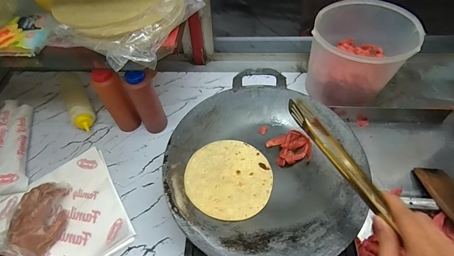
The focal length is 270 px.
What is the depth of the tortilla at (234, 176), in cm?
45.7
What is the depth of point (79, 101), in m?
0.725
